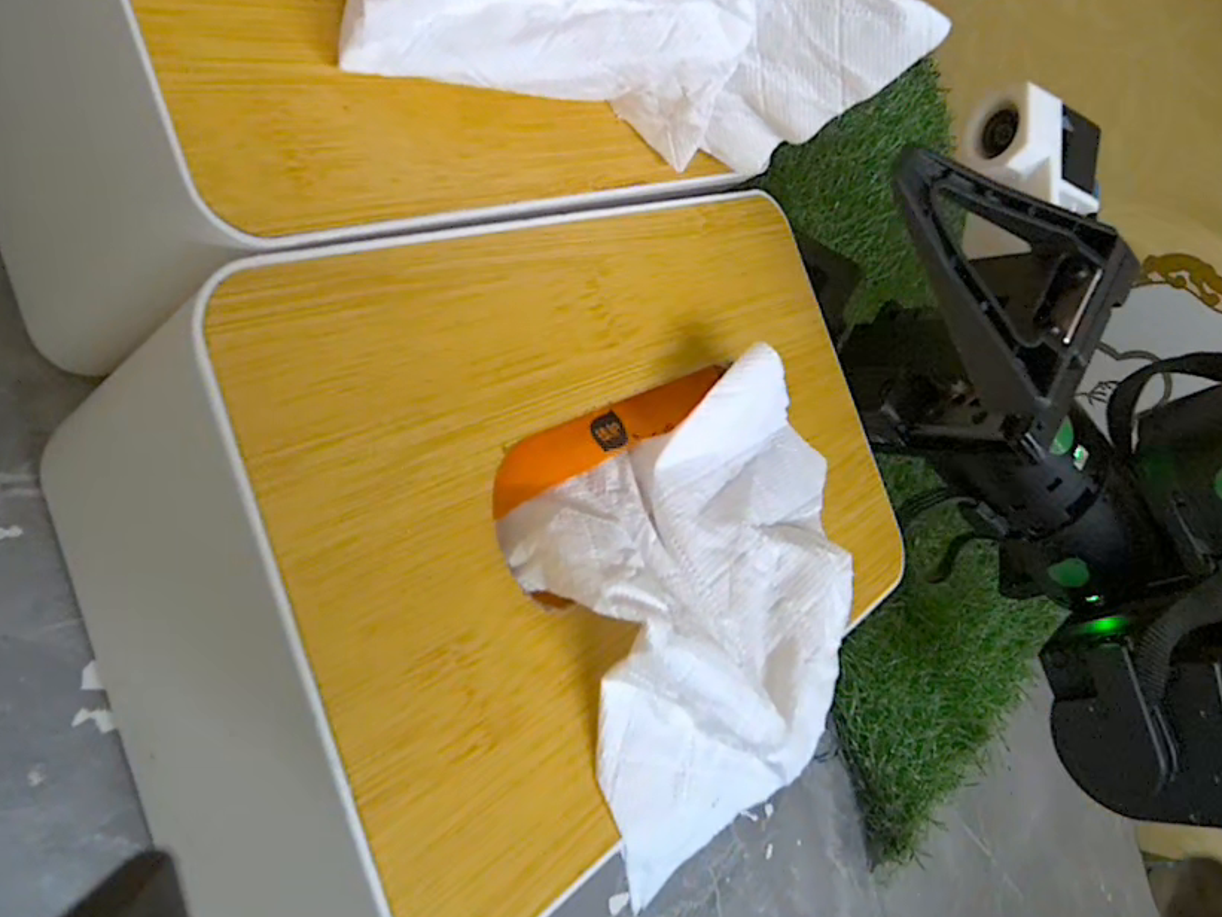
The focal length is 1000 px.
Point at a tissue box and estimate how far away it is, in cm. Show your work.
Pixel: (349, 692)
Endpoints: (377, 241), (590, 875)
Apparent size = sqrt((590 - 377)^2 + (875 - 241)^2) = 669 px
Real size: about 12.7 cm
Depth = focal length * real size / apparent size = 1000 * 12.7 / 669 = 19.0 cm
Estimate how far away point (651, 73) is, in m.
0.241
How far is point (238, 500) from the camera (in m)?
0.172
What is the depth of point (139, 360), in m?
0.188
